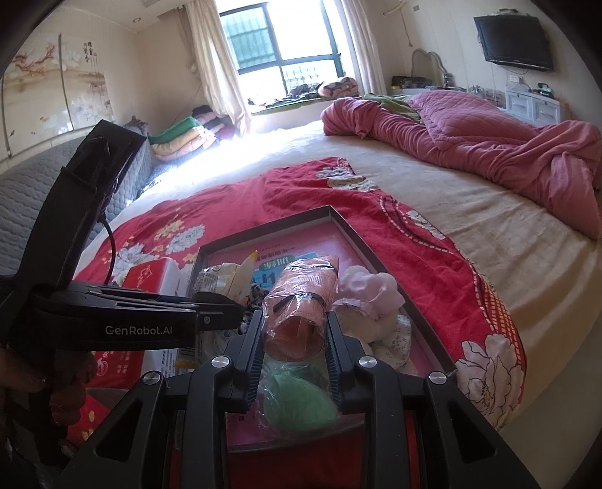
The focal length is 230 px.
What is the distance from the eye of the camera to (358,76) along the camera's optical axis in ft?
7.325

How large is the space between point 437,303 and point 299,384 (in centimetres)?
16.3

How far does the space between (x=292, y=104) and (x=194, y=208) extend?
2563 millimetres

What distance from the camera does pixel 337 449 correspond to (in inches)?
5.17

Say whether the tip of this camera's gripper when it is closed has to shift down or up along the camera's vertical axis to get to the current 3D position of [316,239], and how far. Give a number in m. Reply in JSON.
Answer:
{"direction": "up", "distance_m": 0.064}

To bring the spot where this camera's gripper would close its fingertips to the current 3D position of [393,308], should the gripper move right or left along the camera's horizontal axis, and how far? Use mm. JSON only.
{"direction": "right", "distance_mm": 73}

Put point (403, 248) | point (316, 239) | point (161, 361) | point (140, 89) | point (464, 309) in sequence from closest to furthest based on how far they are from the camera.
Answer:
point (161, 361) → point (464, 309) → point (403, 248) → point (316, 239) → point (140, 89)

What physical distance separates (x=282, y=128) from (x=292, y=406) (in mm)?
2978

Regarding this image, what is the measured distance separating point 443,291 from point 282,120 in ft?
9.548

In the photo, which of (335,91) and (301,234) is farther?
(335,91)

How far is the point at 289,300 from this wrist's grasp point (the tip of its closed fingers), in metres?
0.017

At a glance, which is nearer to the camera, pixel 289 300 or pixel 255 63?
pixel 289 300

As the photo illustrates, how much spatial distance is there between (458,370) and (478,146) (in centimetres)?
53.8

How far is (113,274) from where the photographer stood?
449 millimetres

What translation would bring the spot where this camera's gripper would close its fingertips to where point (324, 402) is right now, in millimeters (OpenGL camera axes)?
(17, -59, -3)

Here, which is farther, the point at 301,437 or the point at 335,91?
the point at 335,91

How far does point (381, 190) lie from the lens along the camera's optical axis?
0.452 metres

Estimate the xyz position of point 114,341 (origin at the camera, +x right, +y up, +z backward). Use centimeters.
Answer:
(-7.2, -3.3, -6.7)

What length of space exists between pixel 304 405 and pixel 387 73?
351.2cm

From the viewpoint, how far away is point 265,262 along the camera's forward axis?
0.331 m

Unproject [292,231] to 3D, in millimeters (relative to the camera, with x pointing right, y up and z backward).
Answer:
(-6, 42, -371)

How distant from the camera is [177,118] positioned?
2.166m

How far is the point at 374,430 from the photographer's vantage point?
47mm

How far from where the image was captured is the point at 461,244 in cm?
26.3

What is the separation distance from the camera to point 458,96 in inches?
23.28

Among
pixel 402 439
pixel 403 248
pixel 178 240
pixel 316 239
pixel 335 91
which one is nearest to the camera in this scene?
pixel 402 439

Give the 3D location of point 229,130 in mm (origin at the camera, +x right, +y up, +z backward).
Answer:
(-732, 1378, -2183)
